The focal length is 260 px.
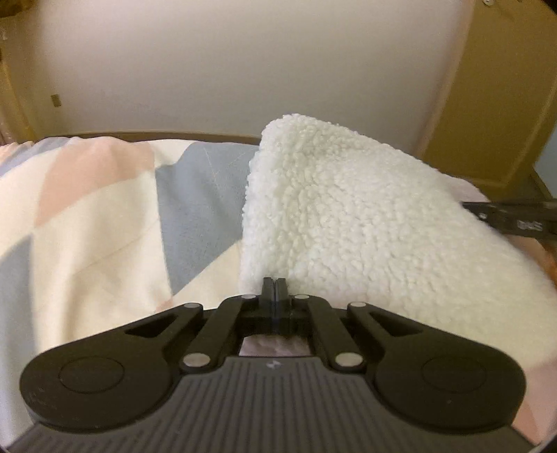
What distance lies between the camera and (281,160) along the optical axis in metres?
0.17

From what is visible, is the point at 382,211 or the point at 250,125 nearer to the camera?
the point at 382,211

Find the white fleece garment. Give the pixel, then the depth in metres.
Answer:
(366, 223), 0.160 metres

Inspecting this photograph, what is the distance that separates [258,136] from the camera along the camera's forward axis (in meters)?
1.18

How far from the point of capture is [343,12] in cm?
69.0

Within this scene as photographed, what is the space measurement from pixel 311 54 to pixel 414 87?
457 mm

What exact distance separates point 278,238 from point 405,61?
1.06m

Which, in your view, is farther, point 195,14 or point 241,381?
point 195,14

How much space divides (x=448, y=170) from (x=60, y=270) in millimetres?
1144

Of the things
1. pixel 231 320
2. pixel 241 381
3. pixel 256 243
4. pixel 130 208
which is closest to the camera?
pixel 241 381

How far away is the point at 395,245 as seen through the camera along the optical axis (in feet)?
0.49

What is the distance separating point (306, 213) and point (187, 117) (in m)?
1.16

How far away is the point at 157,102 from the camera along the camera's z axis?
41.62 inches

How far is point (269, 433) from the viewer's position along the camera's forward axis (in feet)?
0.12

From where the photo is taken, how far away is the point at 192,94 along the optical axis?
1.02 m

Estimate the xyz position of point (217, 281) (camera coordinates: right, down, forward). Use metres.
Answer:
(-0.037, 0.038, 0.166)

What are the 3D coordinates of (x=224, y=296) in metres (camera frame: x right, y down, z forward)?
(-0.031, 0.046, 0.160)

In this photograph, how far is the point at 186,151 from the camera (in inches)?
9.95

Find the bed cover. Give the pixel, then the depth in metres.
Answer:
[104,216], 0.179 metres
